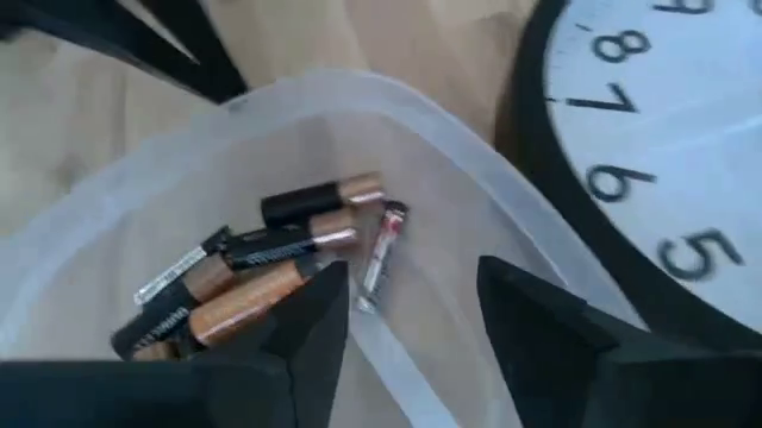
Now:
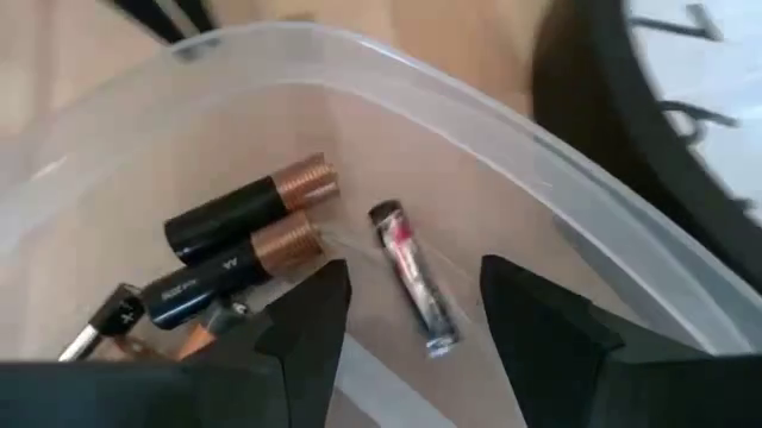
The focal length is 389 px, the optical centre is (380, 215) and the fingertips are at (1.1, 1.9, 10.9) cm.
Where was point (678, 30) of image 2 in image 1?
[603, 106]
